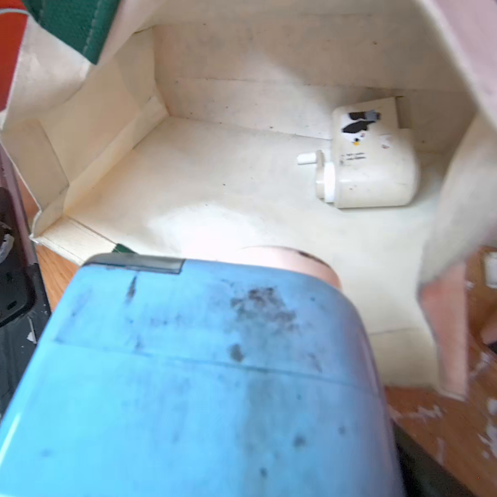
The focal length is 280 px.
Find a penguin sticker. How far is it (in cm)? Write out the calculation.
Position in the image: (360, 119)
Edge pixels: (348, 136), (368, 111)
Size in the image = sqrt((368 - 348)**2 + (136 - 111)**2) = 32 px
True size ~ 2.8 cm
Depth = focal length * true size / size in the image = 280 * 2.8 / 32 = 24.5 cm
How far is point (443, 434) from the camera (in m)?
0.18
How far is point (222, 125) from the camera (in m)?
0.34
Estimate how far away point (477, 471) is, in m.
0.17
